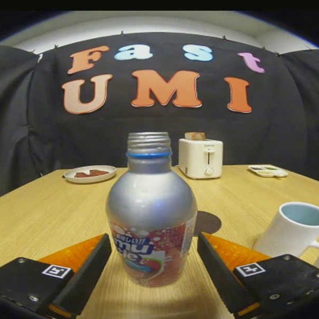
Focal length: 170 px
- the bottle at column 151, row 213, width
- 2.5 inches
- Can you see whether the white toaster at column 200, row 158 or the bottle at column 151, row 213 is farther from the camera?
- the white toaster
